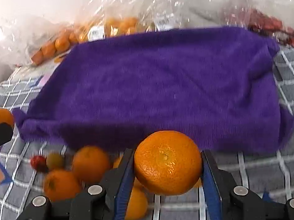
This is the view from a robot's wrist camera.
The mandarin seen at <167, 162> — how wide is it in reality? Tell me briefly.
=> Just about 3.7 cm.
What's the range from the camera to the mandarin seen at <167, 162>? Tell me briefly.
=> Approximately 9.6 cm.
